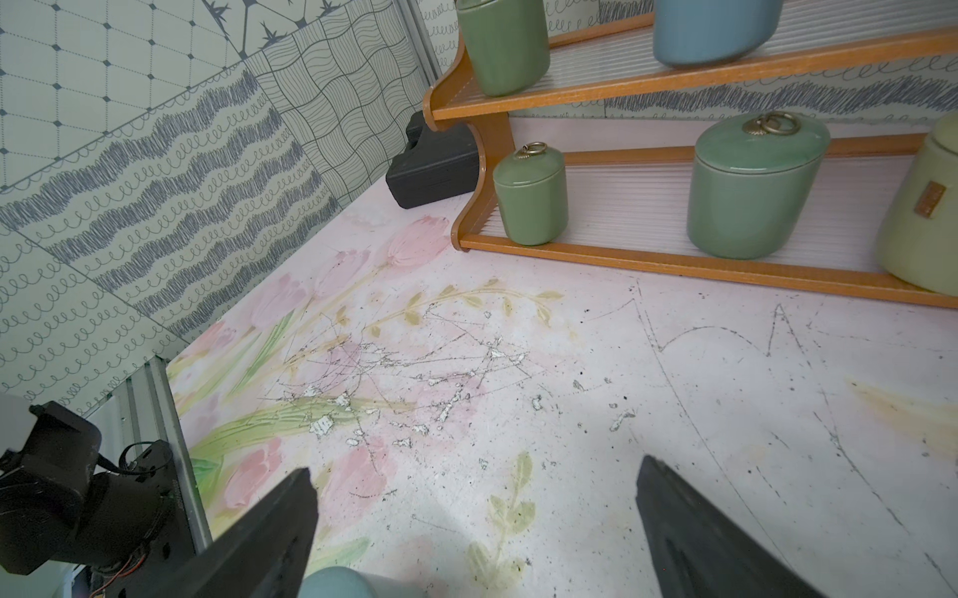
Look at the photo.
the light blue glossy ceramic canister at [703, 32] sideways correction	5.8 inches to the right
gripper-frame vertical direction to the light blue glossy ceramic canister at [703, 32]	Up
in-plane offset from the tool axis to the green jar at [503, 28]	0.9 inches to the right, then 5.8 inches up
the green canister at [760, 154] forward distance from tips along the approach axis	7.6 inches
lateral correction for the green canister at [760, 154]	Right
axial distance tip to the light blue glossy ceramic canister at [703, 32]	8.0 inches
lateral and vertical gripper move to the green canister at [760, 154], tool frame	7.9 inches to the right, then 2.5 inches up
